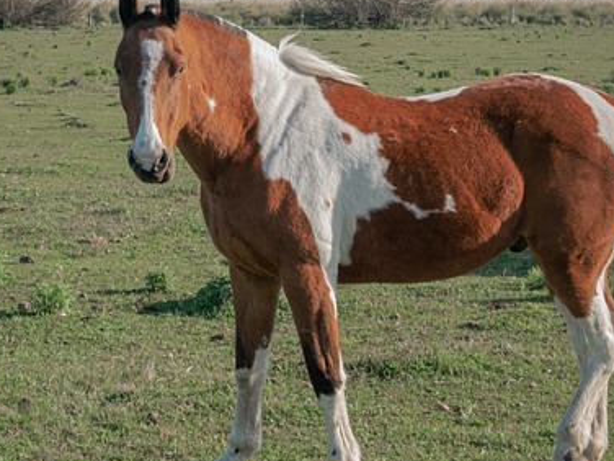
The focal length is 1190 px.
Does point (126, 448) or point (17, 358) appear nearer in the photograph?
point (126, 448)

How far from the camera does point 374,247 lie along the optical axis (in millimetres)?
5860

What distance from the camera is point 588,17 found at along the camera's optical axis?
166ft

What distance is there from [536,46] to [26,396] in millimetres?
30168

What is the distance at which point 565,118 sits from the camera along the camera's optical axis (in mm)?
6007

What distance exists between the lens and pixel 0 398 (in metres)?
7.33

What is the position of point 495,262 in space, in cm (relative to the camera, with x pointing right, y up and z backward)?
(178, -30, -1141)

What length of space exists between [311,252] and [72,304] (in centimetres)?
459

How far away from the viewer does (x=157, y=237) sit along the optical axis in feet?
40.9

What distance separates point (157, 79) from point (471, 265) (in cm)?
191

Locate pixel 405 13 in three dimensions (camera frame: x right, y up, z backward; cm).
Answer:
(412, 904, -5022)

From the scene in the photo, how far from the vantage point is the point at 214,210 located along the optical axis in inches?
227

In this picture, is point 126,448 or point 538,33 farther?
point 538,33

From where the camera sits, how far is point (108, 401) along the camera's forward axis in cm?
738

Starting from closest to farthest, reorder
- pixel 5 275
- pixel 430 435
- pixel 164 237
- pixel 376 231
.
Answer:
pixel 376 231 → pixel 430 435 → pixel 5 275 → pixel 164 237

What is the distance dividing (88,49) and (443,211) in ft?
100

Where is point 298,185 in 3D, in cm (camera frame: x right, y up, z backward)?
(-4, 21, -566)

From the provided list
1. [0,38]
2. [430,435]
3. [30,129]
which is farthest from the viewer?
[0,38]

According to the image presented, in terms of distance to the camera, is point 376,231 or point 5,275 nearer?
point 376,231

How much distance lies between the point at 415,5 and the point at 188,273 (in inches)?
1630

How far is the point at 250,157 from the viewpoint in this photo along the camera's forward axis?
5.69m

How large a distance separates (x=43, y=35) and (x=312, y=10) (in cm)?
1317

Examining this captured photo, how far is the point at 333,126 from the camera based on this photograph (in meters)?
5.87
